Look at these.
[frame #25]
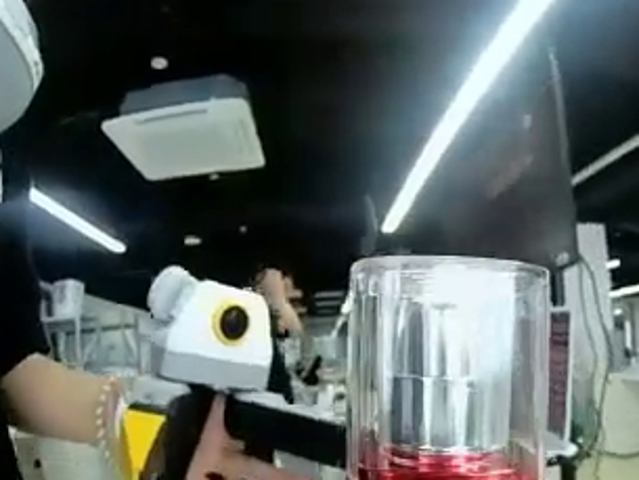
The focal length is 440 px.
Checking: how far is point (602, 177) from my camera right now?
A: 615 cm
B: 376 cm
B
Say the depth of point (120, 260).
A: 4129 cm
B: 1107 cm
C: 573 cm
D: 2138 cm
C
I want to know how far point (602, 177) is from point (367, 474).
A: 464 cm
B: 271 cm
A
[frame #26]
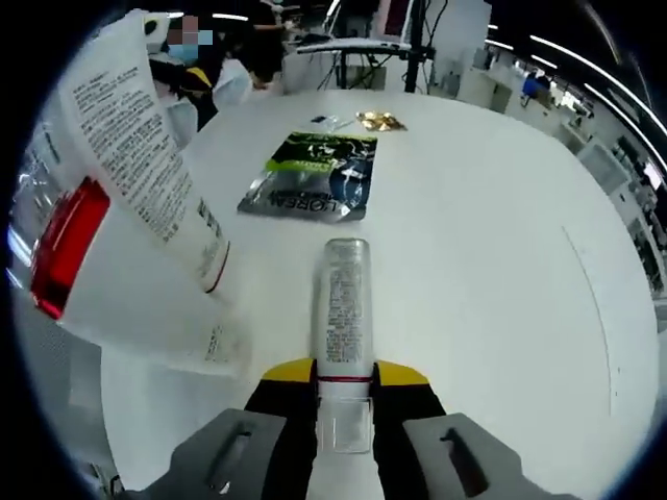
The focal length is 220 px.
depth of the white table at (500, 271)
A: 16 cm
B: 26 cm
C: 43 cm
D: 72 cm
A
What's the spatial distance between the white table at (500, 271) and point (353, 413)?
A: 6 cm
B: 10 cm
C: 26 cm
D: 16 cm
D
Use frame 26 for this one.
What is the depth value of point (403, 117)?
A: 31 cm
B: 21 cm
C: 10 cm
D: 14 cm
A
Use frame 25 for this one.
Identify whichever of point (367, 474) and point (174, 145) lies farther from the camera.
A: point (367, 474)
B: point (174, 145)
B
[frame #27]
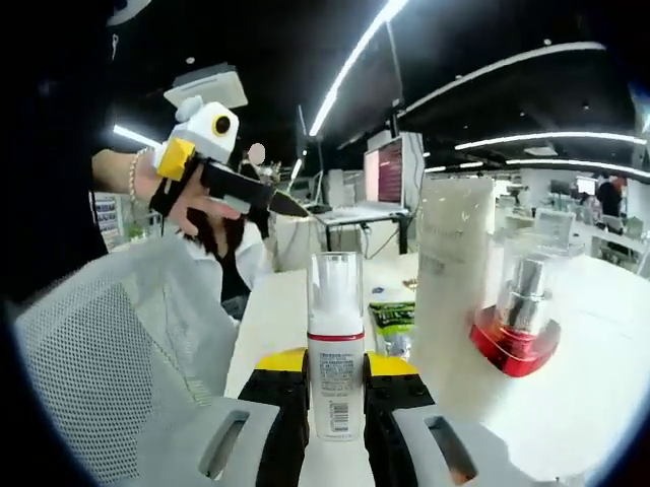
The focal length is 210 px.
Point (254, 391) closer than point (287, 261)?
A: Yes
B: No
A
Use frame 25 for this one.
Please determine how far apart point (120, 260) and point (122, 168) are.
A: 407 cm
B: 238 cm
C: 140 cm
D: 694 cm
B
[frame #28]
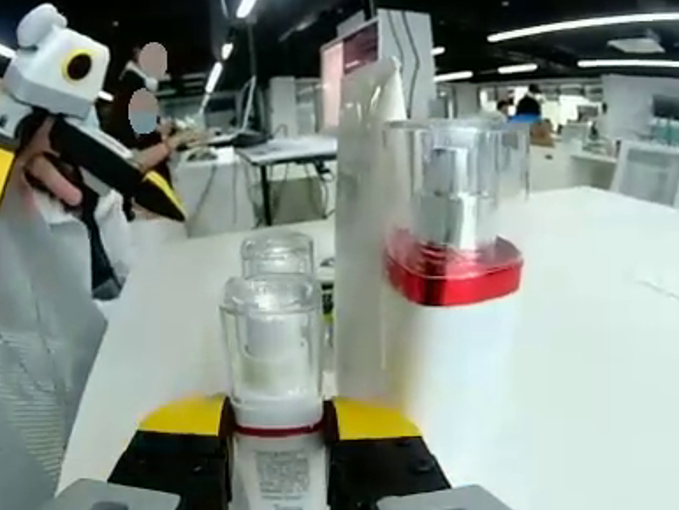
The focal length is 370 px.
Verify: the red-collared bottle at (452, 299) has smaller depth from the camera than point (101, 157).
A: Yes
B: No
A
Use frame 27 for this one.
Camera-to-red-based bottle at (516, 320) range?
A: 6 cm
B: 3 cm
A
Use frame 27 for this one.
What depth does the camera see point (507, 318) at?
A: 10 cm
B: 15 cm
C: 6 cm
C
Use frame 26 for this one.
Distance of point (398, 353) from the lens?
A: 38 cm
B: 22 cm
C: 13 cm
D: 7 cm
C
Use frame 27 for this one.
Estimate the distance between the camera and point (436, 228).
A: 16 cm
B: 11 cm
B
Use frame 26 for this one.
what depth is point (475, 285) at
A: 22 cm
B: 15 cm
B
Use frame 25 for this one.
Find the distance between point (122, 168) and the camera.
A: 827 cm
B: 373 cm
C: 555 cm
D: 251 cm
B
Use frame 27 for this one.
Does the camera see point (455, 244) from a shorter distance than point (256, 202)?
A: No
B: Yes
B
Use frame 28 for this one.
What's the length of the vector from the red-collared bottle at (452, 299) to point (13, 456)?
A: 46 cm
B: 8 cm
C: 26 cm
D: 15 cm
C
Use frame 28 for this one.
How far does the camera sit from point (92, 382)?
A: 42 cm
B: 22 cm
B
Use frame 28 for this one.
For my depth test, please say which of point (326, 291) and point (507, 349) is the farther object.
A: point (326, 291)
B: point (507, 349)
A
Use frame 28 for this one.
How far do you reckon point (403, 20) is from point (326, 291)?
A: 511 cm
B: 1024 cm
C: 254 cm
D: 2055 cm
A
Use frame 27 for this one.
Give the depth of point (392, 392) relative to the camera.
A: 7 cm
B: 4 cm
A
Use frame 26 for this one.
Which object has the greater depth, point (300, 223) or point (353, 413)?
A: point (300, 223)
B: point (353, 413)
A
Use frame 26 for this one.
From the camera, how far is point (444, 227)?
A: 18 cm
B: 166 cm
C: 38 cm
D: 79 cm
A
